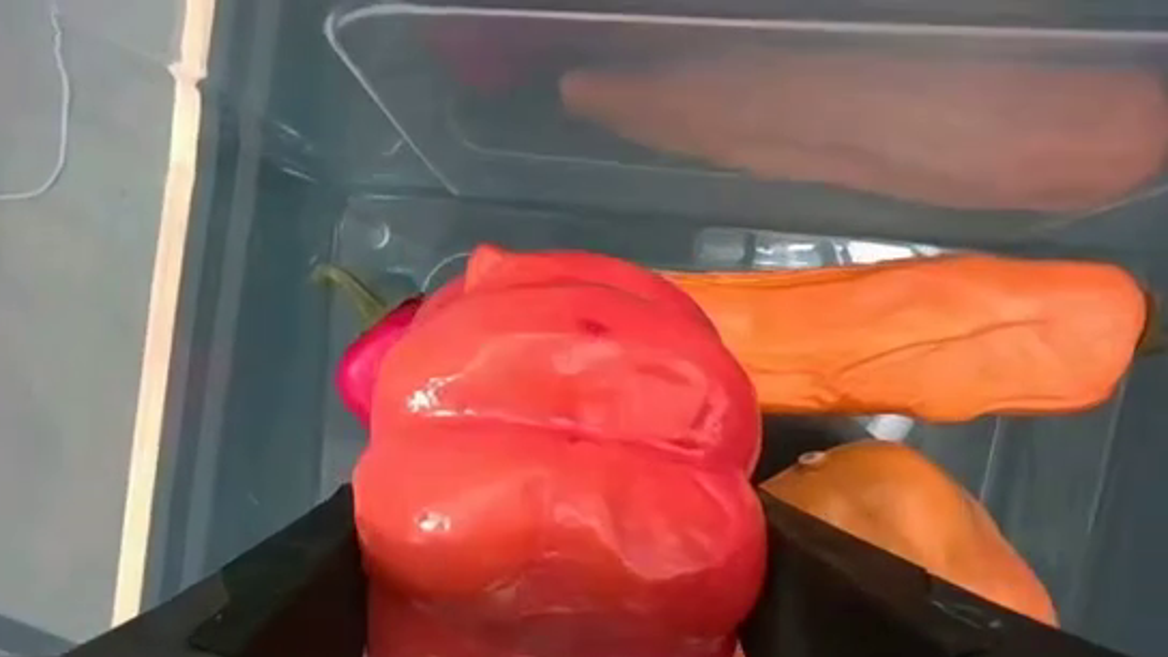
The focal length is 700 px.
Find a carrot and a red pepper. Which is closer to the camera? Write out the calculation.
Carrot: at (911, 340), depth ~ 14.4 cm
Red pepper: at (559, 505), depth ~ 8.1 cm
Comparison: 8.1 < 14.4
Closer to the camera: red pepper
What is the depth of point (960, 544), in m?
0.132
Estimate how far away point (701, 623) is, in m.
0.085
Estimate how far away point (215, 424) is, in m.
0.199
